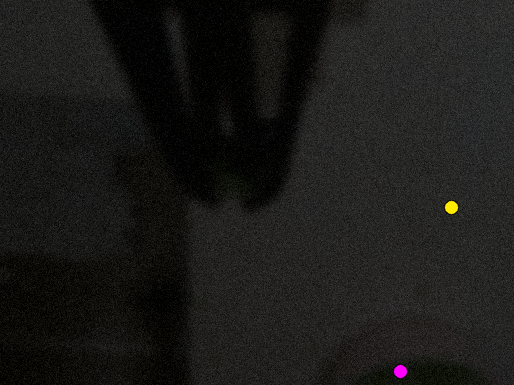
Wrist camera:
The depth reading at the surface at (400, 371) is 15.0 inches.
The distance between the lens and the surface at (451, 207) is 13.6 inches.
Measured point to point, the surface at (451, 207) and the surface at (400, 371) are 4.5 inches apart.
